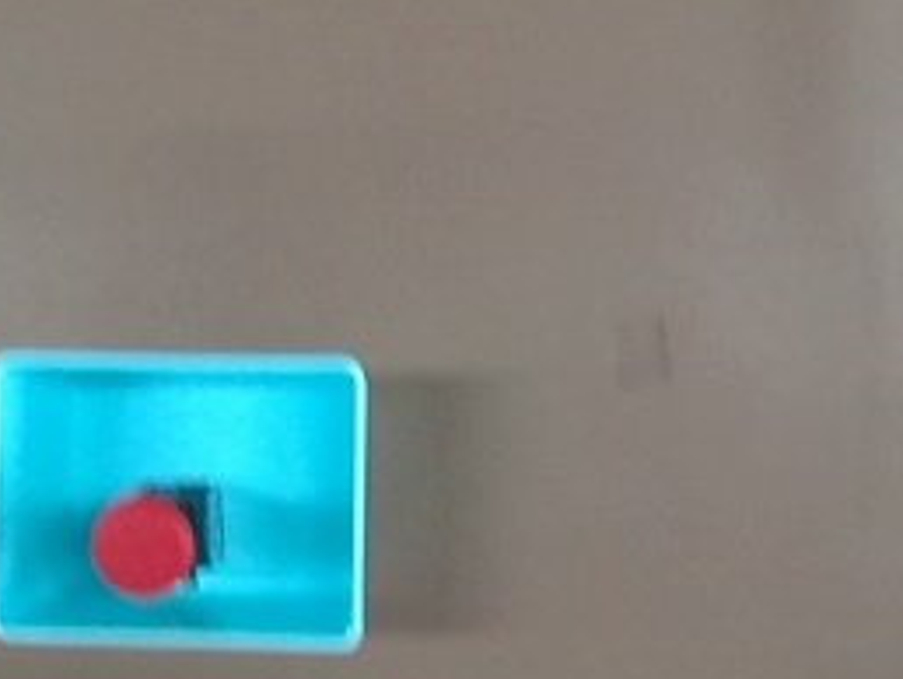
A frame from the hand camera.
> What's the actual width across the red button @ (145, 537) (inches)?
The red button @ (145, 537): about 1.5 inches.
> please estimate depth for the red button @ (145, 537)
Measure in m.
Roughly 0.505 meters.
